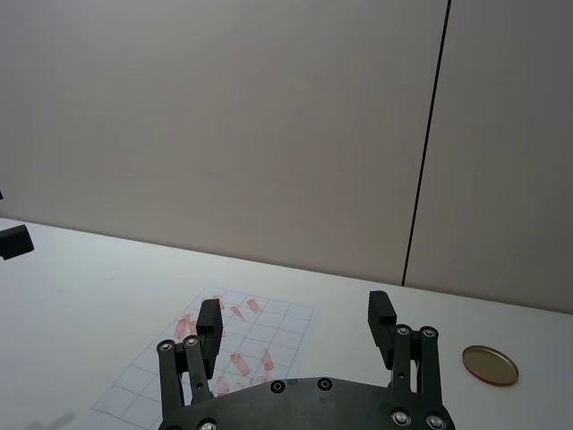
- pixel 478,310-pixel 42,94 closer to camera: Pixel 478,310
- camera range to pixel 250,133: 60.7 centimeters
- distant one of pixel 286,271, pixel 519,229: Pixel 286,271
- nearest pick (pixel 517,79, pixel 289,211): Pixel 517,79
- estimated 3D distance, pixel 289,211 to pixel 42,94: 54.7 centimeters
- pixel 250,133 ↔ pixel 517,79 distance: 39.9 centimeters
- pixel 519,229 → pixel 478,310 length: 14.3 centimeters
